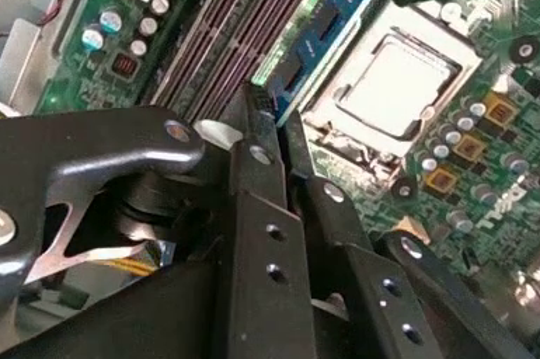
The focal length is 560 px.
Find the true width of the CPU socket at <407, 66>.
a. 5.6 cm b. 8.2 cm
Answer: a. 5.6 cm
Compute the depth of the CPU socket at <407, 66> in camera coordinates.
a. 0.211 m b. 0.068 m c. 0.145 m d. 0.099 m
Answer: a. 0.211 m
